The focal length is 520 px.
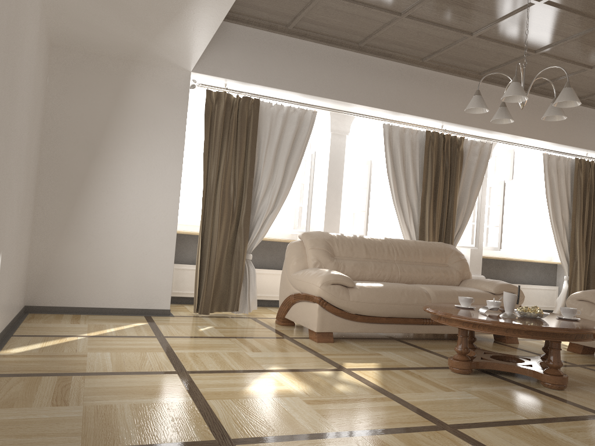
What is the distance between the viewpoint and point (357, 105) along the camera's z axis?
18.3ft

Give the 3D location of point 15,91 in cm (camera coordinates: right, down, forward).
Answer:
(-160, -75, 292)

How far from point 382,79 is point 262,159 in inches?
63.6

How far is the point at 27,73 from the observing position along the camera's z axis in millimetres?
3279

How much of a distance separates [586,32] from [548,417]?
371 cm

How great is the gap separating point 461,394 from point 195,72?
3645 millimetres

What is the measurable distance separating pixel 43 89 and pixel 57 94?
27cm

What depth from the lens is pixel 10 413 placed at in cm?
203

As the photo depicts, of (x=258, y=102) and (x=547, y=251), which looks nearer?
(x=258, y=102)

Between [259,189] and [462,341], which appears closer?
[462,341]

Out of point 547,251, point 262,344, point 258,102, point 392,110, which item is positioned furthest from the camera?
point 547,251

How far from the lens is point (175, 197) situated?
15.8 feet

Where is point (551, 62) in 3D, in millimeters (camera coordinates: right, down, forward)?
(2707, -1711, 5486)

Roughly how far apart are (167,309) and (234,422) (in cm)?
280

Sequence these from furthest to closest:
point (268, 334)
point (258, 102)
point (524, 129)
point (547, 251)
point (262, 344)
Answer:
point (547, 251), point (524, 129), point (258, 102), point (268, 334), point (262, 344)

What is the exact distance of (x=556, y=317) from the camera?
353 cm

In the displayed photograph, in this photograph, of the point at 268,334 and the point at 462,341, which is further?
the point at 268,334

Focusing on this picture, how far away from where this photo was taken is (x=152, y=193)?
473 centimetres

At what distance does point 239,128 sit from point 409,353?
8.87 feet

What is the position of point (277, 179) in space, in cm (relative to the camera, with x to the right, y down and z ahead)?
(-21, -45, 535)

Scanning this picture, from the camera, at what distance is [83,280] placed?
450 cm

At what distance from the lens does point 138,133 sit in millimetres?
4683

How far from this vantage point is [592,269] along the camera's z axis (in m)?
6.90
